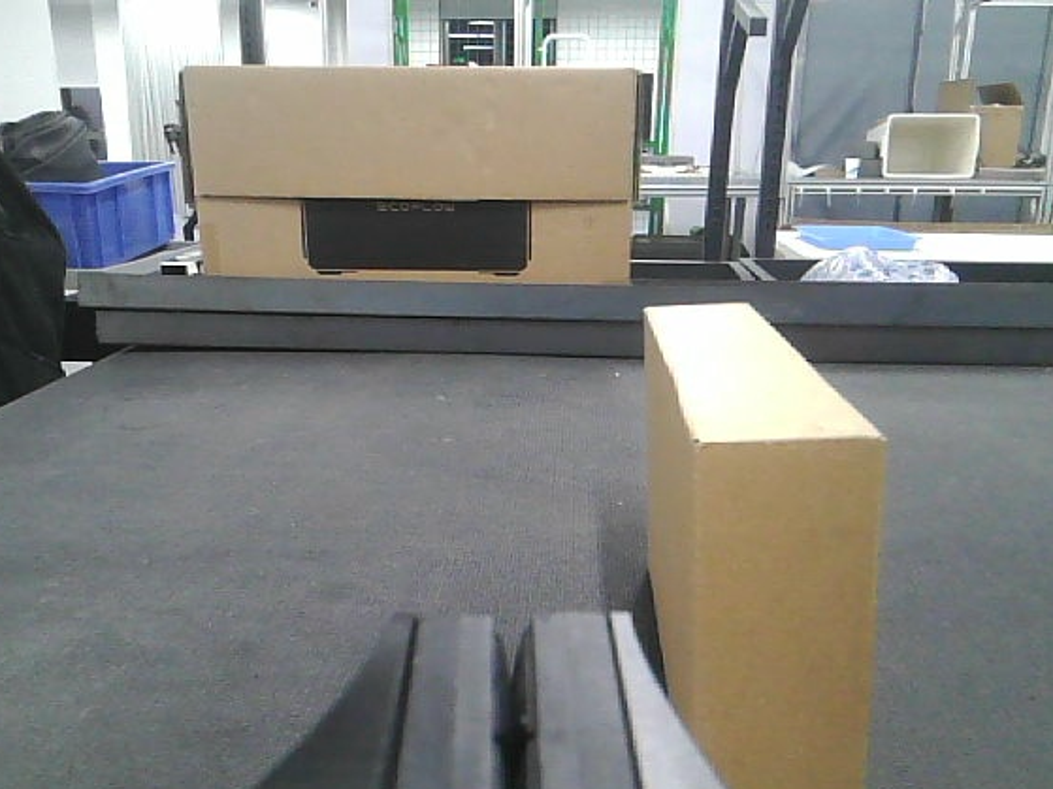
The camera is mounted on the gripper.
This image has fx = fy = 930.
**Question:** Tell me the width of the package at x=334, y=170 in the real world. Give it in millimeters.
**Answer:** It measures about 211 mm.

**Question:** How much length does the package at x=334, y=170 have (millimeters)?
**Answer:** 459 mm or so.

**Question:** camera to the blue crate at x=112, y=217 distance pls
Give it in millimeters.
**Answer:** Roughly 1635 mm.

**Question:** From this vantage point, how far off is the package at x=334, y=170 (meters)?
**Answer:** Approximately 0.973 m.

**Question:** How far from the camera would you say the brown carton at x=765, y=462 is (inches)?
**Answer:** Maybe 10.6 in.

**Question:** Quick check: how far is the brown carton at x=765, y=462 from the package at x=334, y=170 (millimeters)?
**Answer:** Estimated: 793 mm.

